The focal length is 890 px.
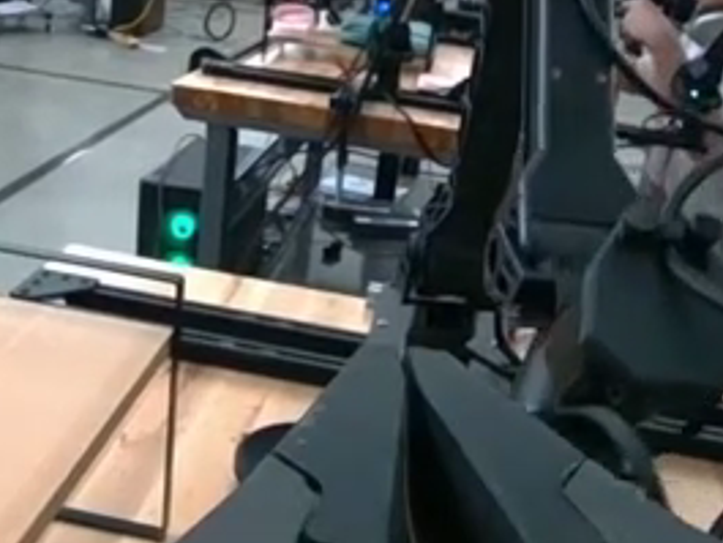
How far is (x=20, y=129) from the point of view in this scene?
4.11m

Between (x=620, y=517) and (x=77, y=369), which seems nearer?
(x=620, y=517)

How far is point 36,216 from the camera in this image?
3.25m

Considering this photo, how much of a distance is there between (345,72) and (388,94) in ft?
0.54

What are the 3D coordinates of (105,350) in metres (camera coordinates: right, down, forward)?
(-0.142, 0.044, 0.488)

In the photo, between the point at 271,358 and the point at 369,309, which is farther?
the point at 369,309

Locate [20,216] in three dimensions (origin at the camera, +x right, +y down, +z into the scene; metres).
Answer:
(-1.263, -0.203, 3.227)

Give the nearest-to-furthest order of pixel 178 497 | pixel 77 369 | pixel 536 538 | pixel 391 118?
pixel 536 538, pixel 77 369, pixel 178 497, pixel 391 118

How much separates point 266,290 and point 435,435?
0.83 meters

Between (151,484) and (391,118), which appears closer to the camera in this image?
(151,484)

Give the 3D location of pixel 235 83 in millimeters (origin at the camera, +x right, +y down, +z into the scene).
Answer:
(-272, -407, 1890)

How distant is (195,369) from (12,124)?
3.82m

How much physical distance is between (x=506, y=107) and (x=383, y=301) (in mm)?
298

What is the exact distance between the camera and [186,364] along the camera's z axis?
30.69 inches

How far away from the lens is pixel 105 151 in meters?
4.02

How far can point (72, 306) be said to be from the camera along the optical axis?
819 millimetres

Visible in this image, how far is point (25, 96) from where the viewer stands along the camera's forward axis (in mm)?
4625

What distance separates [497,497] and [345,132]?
175.9 centimetres

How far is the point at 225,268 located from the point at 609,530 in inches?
82.27

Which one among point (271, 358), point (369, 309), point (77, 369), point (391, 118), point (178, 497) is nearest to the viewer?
point (77, 369)

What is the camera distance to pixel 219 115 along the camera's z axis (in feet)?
5.98

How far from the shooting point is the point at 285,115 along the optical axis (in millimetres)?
1808

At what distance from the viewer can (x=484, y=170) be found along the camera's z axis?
2.233 ft
